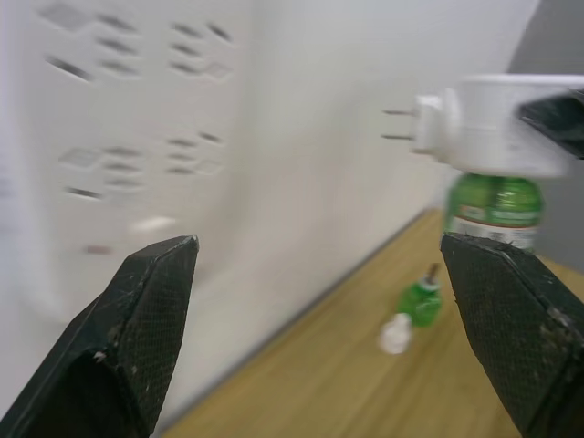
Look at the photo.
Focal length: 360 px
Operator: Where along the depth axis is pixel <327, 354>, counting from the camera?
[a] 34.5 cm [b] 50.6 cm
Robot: a
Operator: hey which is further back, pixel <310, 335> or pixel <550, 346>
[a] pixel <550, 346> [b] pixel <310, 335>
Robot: b
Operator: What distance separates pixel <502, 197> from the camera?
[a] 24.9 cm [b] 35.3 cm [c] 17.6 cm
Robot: c
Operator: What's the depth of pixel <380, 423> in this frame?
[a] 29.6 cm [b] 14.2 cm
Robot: a
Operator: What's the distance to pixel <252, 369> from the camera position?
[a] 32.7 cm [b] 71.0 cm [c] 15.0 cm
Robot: a
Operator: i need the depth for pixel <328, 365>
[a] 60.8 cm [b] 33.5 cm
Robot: b
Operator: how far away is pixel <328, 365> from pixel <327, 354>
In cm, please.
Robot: 1.2 cm
